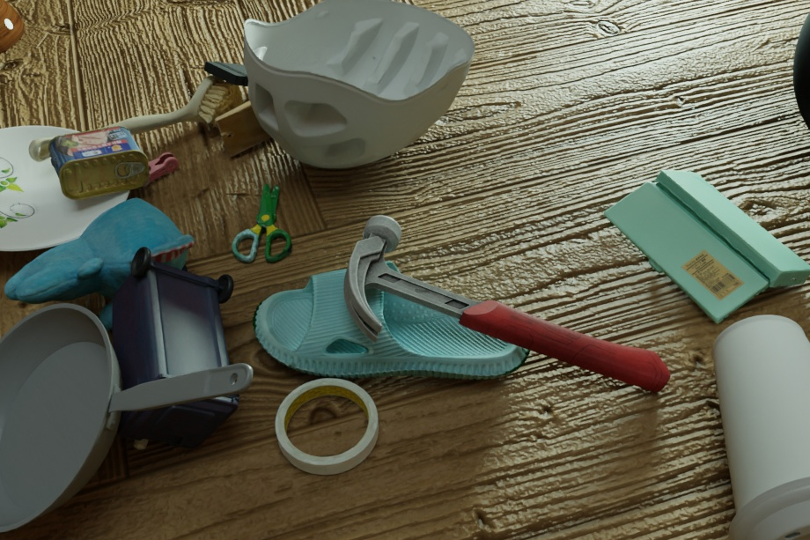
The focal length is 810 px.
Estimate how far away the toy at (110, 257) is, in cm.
81.4
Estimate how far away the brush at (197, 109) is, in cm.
99.8
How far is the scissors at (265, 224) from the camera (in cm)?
92.5
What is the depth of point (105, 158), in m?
0.905
